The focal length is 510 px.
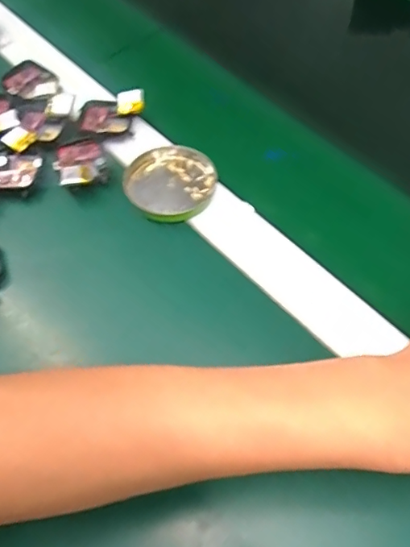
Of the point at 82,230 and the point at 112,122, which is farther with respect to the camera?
the point at 112,122

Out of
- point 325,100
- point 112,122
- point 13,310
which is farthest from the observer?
point 325,100

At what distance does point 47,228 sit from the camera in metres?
0.36

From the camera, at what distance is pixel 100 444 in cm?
19.1

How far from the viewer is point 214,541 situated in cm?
25.9

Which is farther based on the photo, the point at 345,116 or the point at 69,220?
the point at 345,116

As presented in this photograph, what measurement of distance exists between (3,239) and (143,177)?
110mm

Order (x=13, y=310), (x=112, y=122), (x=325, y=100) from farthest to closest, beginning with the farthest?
(x=325, y=100) → (x=112, y=122) → (x=13, y=310)

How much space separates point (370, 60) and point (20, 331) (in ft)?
2.17

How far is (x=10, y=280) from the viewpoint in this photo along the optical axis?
1.153 ft

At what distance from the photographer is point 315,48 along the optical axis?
77.4 cm

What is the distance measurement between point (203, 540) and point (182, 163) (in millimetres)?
260

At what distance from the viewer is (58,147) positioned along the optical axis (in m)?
0.40

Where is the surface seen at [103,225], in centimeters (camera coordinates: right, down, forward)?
(-7.2, -3.3, 36.5)

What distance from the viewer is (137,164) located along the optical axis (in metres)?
0.39

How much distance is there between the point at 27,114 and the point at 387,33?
1.804 ft

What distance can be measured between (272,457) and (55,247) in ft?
0.72

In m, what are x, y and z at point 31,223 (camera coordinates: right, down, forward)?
(-0.123, -0.035, 0.367)

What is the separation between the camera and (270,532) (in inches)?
10.16

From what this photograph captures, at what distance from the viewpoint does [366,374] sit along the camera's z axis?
23.0cm

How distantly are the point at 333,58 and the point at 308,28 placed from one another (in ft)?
0.18

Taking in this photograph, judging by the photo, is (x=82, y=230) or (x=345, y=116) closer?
(x=82, y=230)

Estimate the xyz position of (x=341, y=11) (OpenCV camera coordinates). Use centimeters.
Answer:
(18.7, -35.5, 72.5)
